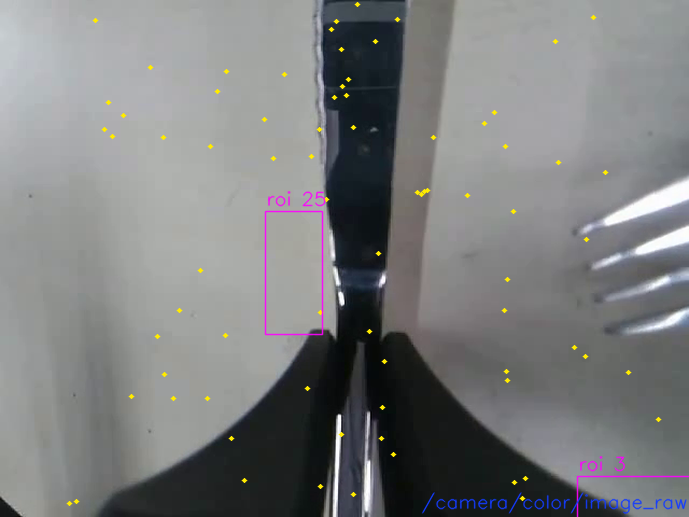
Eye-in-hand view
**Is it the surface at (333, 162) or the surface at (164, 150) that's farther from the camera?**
The surface at (164, 150)

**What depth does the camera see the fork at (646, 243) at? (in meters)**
0.10 meters

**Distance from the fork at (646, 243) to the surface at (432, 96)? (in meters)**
0.05 meters

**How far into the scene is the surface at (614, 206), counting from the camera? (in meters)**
0.10 meters

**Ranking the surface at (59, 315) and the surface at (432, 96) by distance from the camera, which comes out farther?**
The surface at (59, 315)

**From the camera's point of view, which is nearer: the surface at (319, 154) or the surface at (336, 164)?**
The surface at (336, 164)

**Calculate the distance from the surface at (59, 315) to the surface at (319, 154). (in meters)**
0.17 meters

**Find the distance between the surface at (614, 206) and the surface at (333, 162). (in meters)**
0.05 meters

